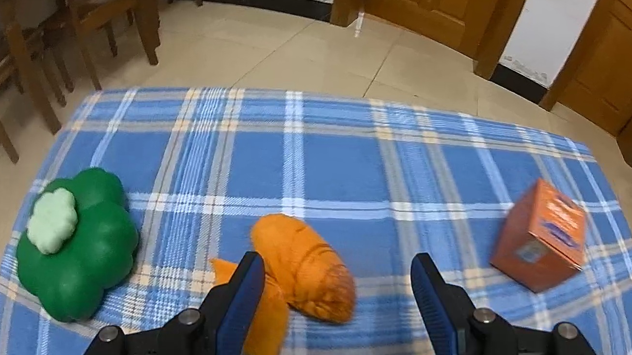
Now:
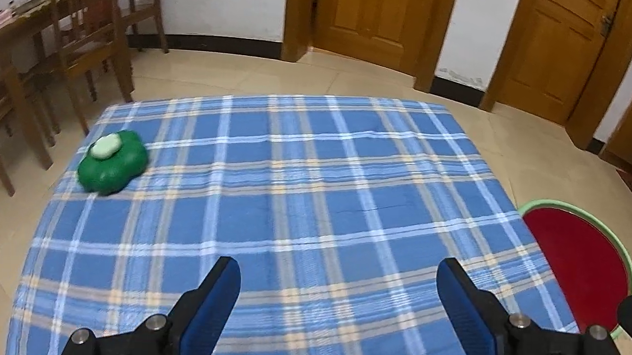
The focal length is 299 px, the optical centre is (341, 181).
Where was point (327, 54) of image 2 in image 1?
[381, 22]
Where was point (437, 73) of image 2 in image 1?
[501, 61]
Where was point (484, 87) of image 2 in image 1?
[548, 85]
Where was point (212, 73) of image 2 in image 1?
[250, 32]
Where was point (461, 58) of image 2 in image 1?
[527, 48]
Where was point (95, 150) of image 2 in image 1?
[36, 228]
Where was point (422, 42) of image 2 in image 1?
[487, 24]
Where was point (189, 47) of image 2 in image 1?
[226, 1]
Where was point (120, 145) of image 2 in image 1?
[80, 218]
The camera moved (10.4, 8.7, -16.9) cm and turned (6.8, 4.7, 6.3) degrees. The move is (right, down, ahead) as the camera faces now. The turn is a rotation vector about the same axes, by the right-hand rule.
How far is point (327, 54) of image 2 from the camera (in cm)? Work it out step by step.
Match in image 1: (381, 22)
Lens distortion: too large to triangulate
Depth by eye ≈ 199.5 cm
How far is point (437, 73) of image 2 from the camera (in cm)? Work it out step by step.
Match in image 1: (501, 61)
Lens distortion: too large to triangulate
Depth by eye ≈ 168.4 cm
